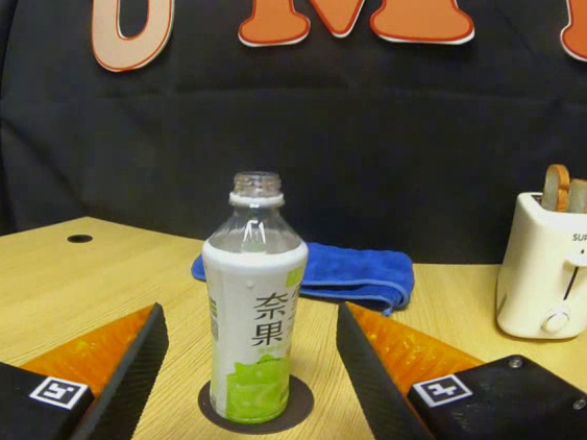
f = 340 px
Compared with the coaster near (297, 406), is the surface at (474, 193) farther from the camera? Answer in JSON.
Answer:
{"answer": true}
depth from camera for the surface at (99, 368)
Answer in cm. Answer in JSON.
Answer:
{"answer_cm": 8.8}
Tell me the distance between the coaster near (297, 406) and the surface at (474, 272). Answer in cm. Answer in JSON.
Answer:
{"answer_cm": 36.0}
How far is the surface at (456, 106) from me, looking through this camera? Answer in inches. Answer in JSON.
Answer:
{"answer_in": 15.1}
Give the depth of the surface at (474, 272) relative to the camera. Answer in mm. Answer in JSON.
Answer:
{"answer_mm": 457}
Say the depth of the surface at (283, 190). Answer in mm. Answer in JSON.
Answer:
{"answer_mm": 508}
